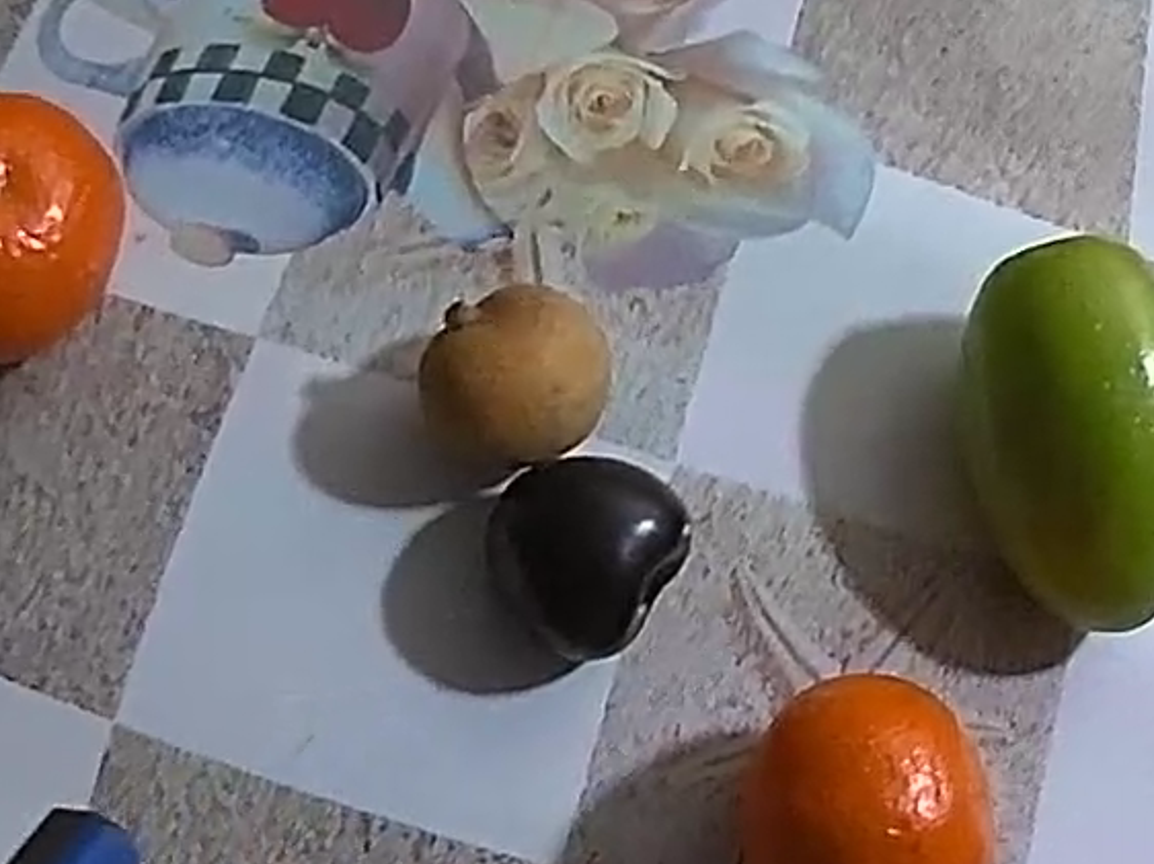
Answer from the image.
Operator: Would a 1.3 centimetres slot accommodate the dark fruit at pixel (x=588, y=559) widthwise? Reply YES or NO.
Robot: NO
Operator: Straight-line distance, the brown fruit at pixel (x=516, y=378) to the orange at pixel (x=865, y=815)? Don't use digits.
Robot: seven centimetres
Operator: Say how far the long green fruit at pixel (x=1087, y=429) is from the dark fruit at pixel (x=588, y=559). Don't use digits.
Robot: seven centimetres
